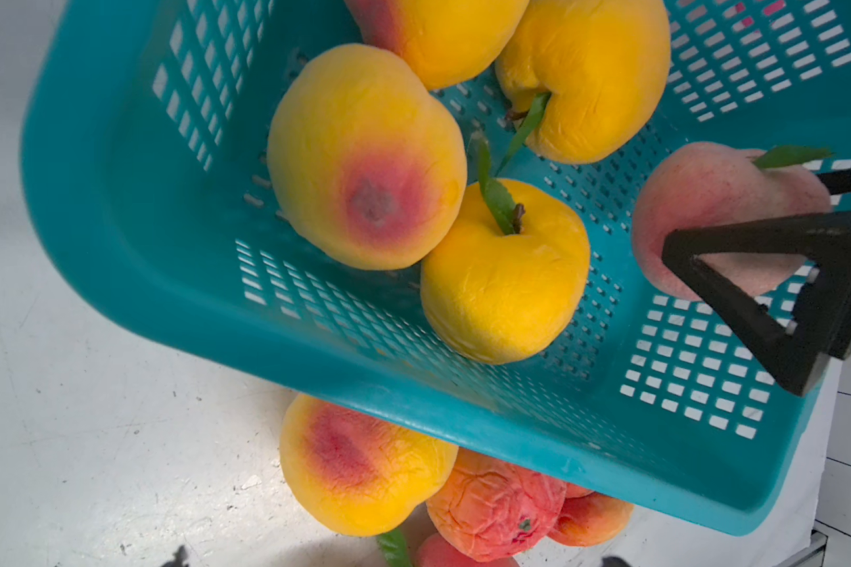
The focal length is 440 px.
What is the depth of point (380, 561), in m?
0.26
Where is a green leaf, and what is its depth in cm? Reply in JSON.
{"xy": [400, 562], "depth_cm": 24.8}
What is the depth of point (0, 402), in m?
0.17
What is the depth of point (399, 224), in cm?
15.4
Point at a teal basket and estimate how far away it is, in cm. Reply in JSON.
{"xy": [646, 411], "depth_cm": 28.8}
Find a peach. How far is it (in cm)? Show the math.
Pixel: (365, 142)
Endpoints: (292, 226), (434, 98)
Size in the image = sqrt((434 - 292)^2 + (226 - 98)^2) = 191 px
Actual size ≈ 6.4 cm
Depth = focal length * actual size / size in the image = 440 * 6.4 / 191 = 14.7 cm
